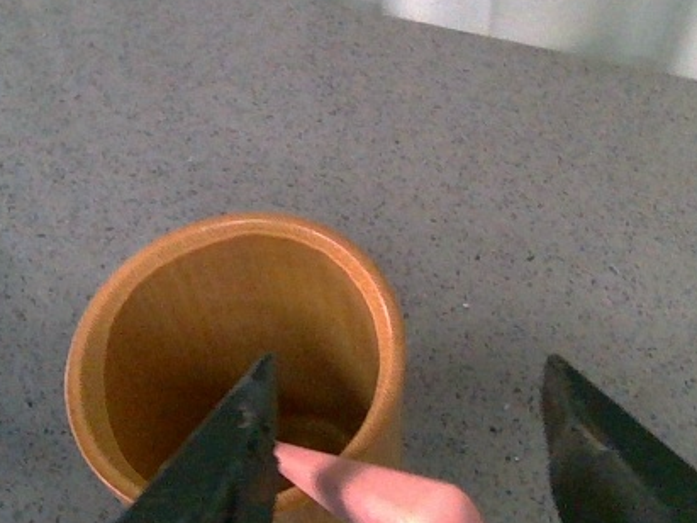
1. I'd like to know the distance between the point at (x=389, y=185) and the point at (x=192, y=231).
(A) 5.4 cm
(B) 19.7 cm
(C) 2.8 cm
(D) 10.3 cm
B
2. Is the gap between the camera and the point at (x=192, y=231) smaller than 10 cm?
(A) No
(B) Yes
A
3. The point at (x=338, y=146) or the point at (x=451, y=357): which one is nearer the camera?
(A) the point at (x=451, y=357)
(B) the point at (x=338, y=146)
A
4. Please report the distance between the lens and the point at (x=389, y=185).
(A) 59.7 cm
(B) 36.8 cm
B
5. Could you check if the point at (x=144, y=420) is closer to the camera than 10 cm?
(A) No
(B) Yes
A
6. For the log: distance between the point at (x=451, y=357) and the point at (x=338, y=146)?
(A) 14.6 cm
(B) 7.5 cm
(C) 28.5 cm
(D) 55.6 cm
A
7. Measure how far the point at (x=665, y=185) and the point at (x=87, y=287) are from each other.
(A) 58.1 cm
(B) 109.8 cm
(C) 16.3 cm
(D) 30.7 cm
D
8. What's the z-distance of the point at (x=665, y=185) from the camera?
(A) 6.3 cm
(B) 36.5 cm
(C) 11.3 cm
(D) 20.3 cm
B
